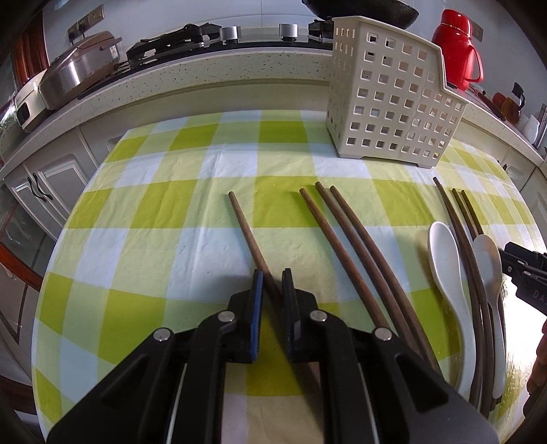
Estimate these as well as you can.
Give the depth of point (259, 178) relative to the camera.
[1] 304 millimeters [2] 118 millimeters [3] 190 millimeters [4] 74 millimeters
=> 3
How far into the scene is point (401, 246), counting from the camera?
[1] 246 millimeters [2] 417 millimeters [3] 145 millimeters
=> 3
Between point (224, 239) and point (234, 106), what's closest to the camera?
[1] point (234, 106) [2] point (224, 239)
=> 2
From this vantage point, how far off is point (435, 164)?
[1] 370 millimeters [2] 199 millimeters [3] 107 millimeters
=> 2
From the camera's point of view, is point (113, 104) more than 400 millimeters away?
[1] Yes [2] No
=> 2
